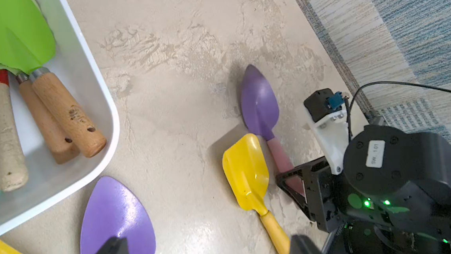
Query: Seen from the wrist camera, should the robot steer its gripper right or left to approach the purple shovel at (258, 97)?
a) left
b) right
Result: b) right
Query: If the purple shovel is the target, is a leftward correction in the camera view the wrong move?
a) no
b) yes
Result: b) yes
